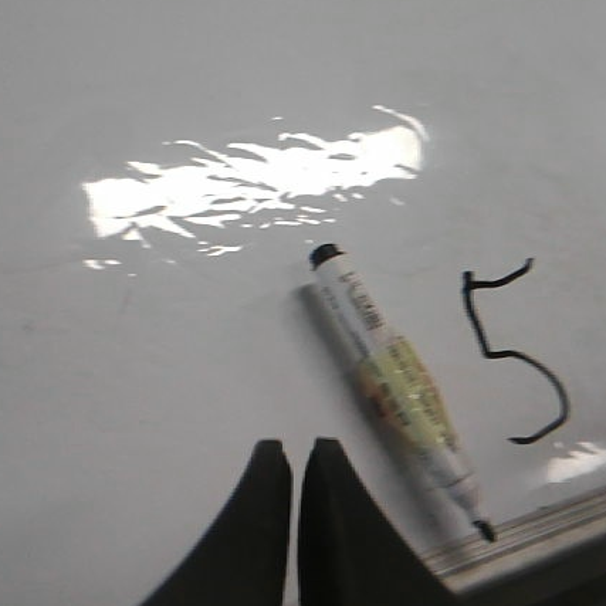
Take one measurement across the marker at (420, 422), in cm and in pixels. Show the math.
True span: about 13.7 cm
Opposite edges: (314, 251), (493, 541)
Span in the image = sqrt((493 - 314)^2 + (541 - 251)^2) = 341 px
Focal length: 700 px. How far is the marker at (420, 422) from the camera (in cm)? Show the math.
Distance = focal length * true span / span in the image = 700 * 13.7 / 341 = 28.1 cm
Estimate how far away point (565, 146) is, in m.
0.36
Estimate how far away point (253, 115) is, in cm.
32.2
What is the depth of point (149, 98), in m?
0.31
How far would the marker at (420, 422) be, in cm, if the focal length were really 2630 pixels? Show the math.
Distance = focal length * true span / span in the image = 2630 * 13.7 / 341 = 105.7 cm
